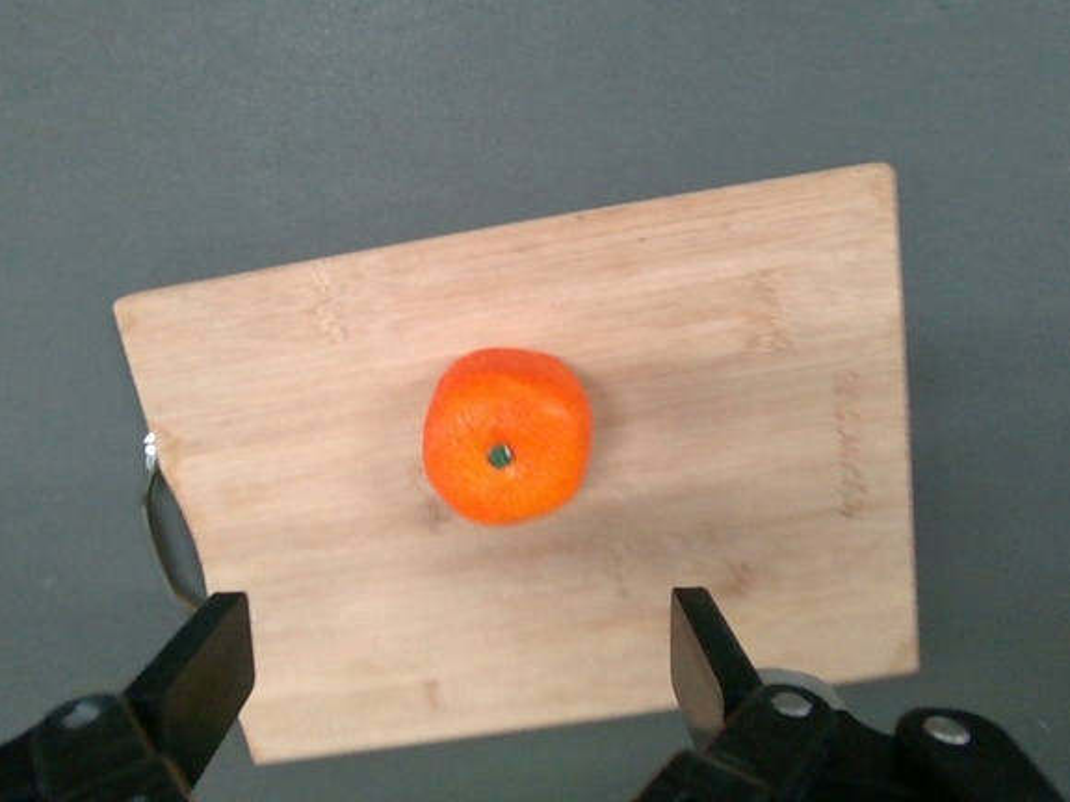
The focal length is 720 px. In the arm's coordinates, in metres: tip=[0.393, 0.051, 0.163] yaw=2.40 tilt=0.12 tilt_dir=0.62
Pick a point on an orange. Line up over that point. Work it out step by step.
Orange: pixel (509, 426)
Where the gripper would land: (487, 478)
Error right in the image ~ 0.008 m
Error up in the image ~ 0.019 m
Image right, in the arm's axes = (cos(yaw), sin(yaw)) = (cos(2.40), sin(2.40)) = (-0.737, 0.675)
Image up, in the arm's axes = (-sin(yaw), cos(yaw)) = (-0.675, -0.737)
Move = error right * image right + error up * image up = 0.008 * (-0.737, 0.675) + 0.019 * (-0.675, -0.737) = (-0.019, -0.009) m
New position = tip + move = (0.393, 0.051) + (-0.019, -0.009) = (0.374, 0.042) m
Length of the move = sqrt((-0.019)**2 + (-0.009)**2) = 0.021 m
Already lined up (within 0.02 m)? 0.021 >= 0.02, so no
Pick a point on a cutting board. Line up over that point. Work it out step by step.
Cutting board: pixel (729, 320)
Where the gripper would land: (487, 478)
Error right in the image ~ 0.100 m
Error up in the image ~ 0.049 m
Image right, in the arm's axes = (cos(yaw), sin(yaw)) = (cos(2.40), sin(2.40)) = (-0.737, 0.675)
Image up, in the arm's axes = (-sin(yaw), cos(yaw)) = (-0.675, -0.737)
Move = error right * image right + error up * image up = 0.100 * (-0.737, 0.675) + 0.049 * (-0.675, -0.737) = (-0.107, 0.031) m
New position = tip + move = (0.393, 0.051) + (-0.107, 0.031) = (0.286, 0.082) m
Length of the move = sqrt((-0.107)**2 + 0.031**2) = 0.111 m
Already lined up (within 0.02 m)? 0.111 >= 0.02, so no
